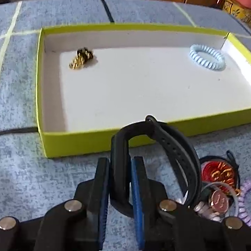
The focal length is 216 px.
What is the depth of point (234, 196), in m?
0.15
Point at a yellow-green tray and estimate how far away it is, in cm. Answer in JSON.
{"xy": [157, 92], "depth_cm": 22.5}
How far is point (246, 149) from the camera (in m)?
0.19
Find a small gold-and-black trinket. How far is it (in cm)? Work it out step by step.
Location: (82, 58)
Edge pixels: (68, 67), (90, 50)
Span in pixels = sqrt((90 - 68)**2 + (67 - 50)**2) = 28 px
Actual span ~ 3.0 cm
Distance = focal length * actual span / span in pixels = 216 * 3.0 / 28 = 23.1 cm
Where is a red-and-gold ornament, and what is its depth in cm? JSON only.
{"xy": [219, 172], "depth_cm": 16.0}
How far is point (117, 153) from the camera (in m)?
0.12
